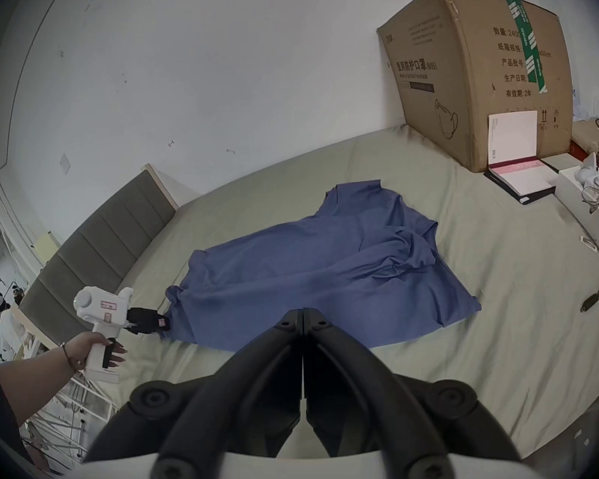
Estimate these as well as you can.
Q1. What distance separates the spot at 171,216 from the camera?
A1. Looks like 124.4 cm.

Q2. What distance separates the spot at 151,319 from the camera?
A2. Looks like 38.8 cm.

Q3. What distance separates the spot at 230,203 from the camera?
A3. Looks like 89.0 cm.

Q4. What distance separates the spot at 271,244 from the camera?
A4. Looks like 53.4 cm.

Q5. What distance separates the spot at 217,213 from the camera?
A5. Looks like 87.4 cm.

